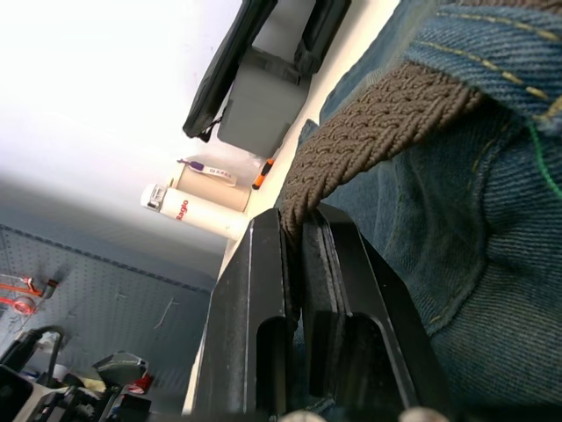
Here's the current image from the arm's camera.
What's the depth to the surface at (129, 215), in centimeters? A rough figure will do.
about 95 cm

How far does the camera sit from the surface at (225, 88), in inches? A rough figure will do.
about 24 in

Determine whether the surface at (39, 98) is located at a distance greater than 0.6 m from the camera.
yes

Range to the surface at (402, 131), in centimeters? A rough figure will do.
about 6 cm

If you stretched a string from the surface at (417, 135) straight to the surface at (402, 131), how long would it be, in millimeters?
about 3 mm

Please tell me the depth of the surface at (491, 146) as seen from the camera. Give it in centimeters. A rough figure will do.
about 7 cm

